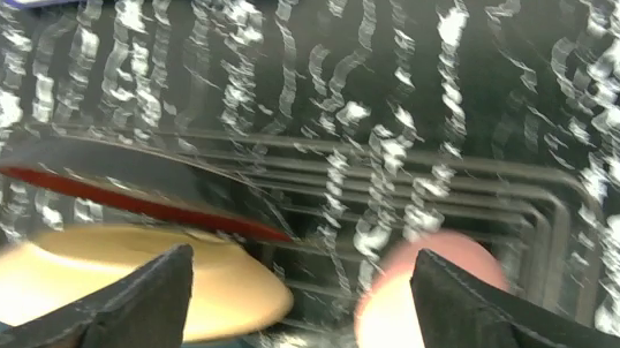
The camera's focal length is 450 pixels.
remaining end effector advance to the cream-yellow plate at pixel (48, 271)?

45 mm.

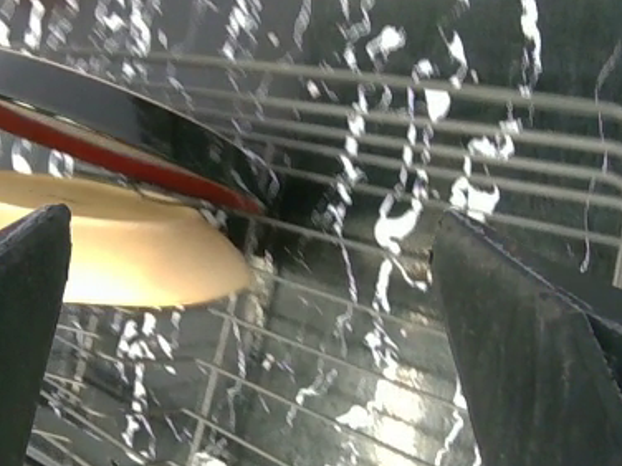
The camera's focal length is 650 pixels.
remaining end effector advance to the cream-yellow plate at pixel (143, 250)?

63 mm.

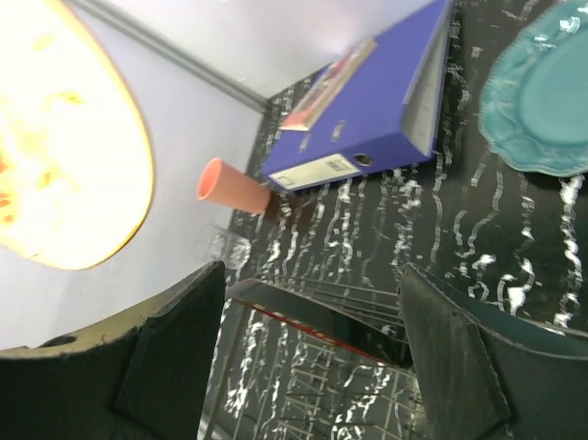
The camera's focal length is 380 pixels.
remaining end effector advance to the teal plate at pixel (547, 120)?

237 mm.

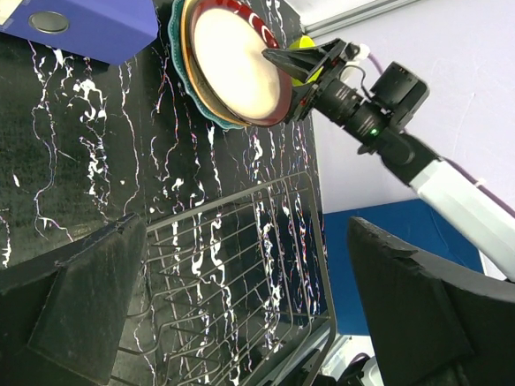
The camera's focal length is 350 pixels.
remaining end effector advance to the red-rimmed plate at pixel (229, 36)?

406 mm.

